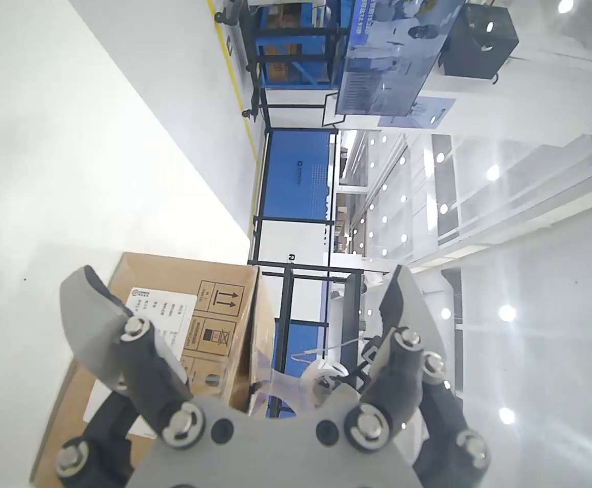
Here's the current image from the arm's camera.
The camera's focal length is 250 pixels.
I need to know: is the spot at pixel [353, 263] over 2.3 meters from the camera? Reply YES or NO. YES
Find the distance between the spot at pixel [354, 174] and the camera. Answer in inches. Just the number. 227.7
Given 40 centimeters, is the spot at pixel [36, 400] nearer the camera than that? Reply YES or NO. YES
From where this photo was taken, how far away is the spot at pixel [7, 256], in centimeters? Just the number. 14.9
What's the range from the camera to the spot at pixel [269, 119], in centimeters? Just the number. 373.7
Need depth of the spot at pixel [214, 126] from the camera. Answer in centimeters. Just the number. 199.4
